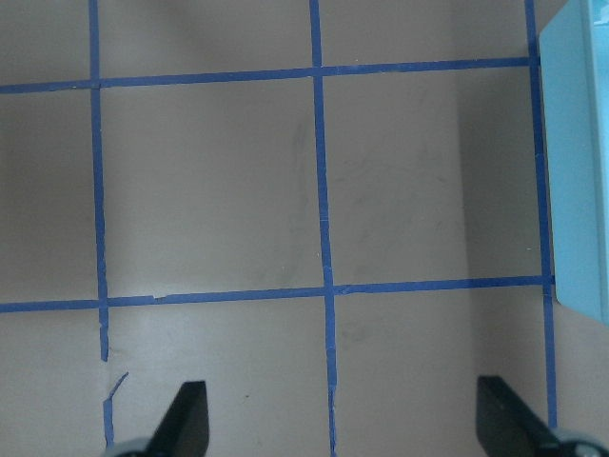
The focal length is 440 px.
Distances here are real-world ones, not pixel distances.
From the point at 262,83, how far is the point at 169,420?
0.424m

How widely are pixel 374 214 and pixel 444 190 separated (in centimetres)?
8.2

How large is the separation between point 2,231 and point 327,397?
40.1cm

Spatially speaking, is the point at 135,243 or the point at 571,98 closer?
the point at 571,98

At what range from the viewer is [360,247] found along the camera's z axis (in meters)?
0.487

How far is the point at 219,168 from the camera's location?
48.6 centimetres

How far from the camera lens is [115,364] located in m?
0.485

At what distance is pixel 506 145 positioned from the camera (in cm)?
48.7

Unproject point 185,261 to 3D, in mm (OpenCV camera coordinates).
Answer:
(-133, 36, 486)

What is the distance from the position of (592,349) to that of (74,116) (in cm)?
62.5

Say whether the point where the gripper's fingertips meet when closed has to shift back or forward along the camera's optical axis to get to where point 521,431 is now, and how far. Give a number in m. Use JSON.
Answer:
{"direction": "back", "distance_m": 0.046}

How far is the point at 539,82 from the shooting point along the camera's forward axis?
0.487 m

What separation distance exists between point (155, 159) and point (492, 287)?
1.298 feet

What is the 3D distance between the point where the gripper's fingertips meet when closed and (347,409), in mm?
356

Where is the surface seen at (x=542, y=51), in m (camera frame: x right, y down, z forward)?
(0.256, -0.191, 0.477)

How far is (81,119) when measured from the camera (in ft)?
1.592

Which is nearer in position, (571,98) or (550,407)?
(571,98)

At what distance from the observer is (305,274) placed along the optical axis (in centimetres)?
48.6

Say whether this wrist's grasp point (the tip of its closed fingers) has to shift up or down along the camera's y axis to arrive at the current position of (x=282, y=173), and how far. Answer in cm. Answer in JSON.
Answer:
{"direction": "up", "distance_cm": 11.8}

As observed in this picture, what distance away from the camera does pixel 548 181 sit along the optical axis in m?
0.486

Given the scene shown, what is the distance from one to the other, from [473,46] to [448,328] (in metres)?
0.313

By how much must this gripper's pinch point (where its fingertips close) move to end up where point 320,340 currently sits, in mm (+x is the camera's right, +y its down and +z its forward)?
(3, 65, 326)

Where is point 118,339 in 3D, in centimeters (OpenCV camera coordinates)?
(-20.6, 12.2, 48.5)

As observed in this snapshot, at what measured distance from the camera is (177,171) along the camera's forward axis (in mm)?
486
